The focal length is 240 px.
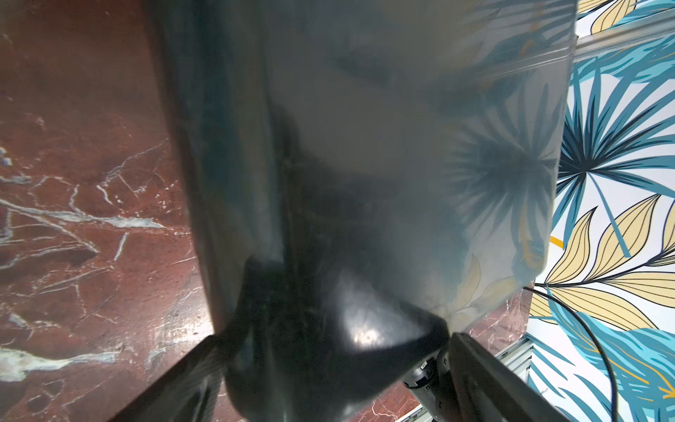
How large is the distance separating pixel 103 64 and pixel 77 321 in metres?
0.178

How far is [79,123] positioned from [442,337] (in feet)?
0.859

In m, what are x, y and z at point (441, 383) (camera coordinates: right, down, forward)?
(0.096, 0.149, 0.216)

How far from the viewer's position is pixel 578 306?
60.3 centimetres

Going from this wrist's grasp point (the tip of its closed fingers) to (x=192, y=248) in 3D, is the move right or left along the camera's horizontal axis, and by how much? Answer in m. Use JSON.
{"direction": "left", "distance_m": 0.128}

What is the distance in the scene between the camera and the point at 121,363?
0.638ft

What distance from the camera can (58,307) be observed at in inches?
6.71

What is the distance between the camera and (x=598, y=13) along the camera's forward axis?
485mm

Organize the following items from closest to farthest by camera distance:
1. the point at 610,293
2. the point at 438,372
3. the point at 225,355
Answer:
the point at 225,355
the point at 438,372
the point at 610,293

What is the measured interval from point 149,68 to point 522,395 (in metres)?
0.266

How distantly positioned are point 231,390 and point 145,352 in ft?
0.597

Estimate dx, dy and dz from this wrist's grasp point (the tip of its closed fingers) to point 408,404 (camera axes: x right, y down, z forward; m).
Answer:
(0.125, 0.267, 0.315)

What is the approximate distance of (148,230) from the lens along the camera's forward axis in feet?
0.626

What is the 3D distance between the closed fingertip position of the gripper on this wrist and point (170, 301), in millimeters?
184

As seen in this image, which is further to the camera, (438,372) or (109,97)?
(438,372)

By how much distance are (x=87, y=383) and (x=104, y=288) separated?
0.073 meters

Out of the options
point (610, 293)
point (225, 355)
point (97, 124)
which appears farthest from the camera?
point (610, 293)

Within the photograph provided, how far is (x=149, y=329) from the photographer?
0.201 meters

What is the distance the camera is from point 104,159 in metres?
0.172

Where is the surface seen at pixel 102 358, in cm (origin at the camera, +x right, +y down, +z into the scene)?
(-18.7, 11.1, 18.7)

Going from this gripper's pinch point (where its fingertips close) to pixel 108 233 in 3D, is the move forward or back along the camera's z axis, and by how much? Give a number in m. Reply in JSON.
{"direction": "forward", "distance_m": 0.083}

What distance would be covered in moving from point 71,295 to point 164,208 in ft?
0.272

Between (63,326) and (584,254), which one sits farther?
(584,254)

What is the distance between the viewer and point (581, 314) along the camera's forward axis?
0.599 m

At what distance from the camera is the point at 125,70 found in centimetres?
17.1

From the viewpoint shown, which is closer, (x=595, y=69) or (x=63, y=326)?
(x=63, y=326)

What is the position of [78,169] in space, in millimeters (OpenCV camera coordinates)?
(-182, -27, 166)
